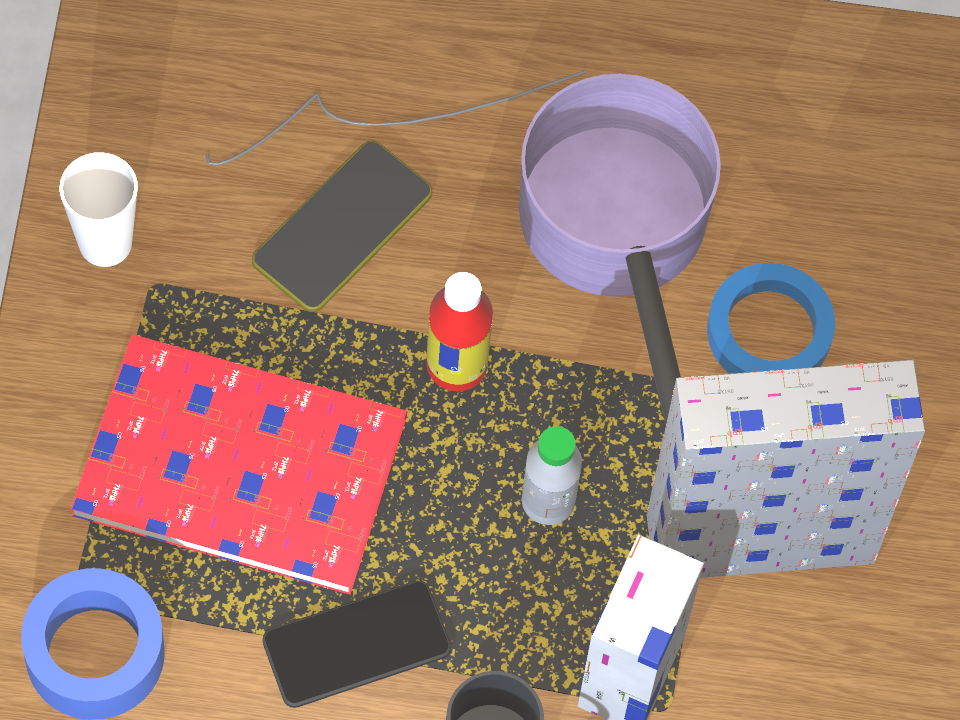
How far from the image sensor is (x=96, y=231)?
3.171 meters

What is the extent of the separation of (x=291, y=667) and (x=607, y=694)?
0.868 feet

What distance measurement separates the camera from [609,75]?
3.240m

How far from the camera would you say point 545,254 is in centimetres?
324.5

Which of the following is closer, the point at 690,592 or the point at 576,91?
the point at 690,592

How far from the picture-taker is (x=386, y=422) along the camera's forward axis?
10.448 ft

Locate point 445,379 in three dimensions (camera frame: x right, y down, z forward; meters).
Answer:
(-0.029, 0.017, 3.199)

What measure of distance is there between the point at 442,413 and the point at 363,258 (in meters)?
0.157

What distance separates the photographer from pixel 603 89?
3.258 meters

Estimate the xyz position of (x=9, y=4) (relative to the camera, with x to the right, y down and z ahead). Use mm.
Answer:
(-518, -392, 4152)

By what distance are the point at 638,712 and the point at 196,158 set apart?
64.4 centimetres

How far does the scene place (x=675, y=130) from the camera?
3286 millimetres

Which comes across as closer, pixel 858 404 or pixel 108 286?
pixel 858 404

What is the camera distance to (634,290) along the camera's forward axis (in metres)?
3.162

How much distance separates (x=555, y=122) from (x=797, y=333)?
0.913 feet

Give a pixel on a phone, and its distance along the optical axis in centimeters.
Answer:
(356, 643), 311.5 centimeters

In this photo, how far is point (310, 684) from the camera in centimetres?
309.9
